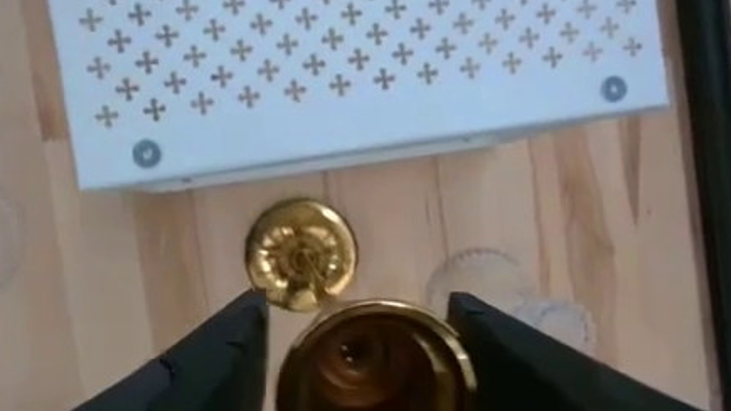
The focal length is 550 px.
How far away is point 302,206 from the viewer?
322 mm

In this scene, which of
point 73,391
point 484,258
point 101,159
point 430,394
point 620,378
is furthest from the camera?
point 484,258

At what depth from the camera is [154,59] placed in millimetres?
175

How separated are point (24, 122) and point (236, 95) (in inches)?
7.38

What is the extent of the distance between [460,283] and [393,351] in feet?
0.830

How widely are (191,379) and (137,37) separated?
14.4 cm

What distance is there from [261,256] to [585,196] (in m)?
0.210

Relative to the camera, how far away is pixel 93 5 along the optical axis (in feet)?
0.566

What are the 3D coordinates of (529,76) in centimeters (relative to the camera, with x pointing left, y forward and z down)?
(-5.3, 18.6, -4.2)

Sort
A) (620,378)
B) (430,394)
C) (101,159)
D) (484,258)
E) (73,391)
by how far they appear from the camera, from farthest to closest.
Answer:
(484,258) → (73,391) → (101,159) → (430,394) → (620,378)

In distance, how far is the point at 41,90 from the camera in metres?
0.291

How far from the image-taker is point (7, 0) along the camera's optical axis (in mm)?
287

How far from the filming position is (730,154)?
360 millimetres

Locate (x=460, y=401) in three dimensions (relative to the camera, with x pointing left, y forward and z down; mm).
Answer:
(-16, 93, 33)

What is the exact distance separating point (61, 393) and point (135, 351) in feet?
0.156

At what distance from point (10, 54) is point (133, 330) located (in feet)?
0.561

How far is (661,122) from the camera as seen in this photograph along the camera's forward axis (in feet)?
1.239

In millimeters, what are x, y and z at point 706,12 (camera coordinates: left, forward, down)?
(-208, 361, -118)

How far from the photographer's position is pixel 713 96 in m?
0.363

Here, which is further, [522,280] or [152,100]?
[522,280]

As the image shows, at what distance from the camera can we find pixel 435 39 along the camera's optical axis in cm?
18.0

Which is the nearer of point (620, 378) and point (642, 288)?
point (620, 378)
